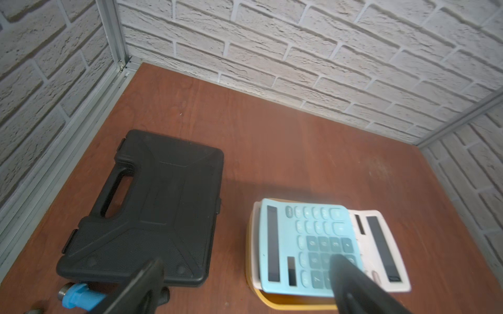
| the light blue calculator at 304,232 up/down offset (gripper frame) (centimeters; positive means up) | -13 |
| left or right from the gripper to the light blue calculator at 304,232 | right |
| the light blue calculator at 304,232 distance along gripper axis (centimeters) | 14 |
